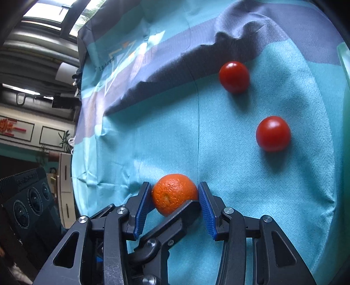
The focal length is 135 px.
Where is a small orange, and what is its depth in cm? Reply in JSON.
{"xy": [172, 193], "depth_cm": 10.4}
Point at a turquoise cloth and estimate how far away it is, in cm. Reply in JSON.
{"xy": [219, 153], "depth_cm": 12.0}
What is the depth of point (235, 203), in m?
0.099
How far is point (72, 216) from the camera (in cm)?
138.8
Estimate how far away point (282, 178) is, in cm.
7.9
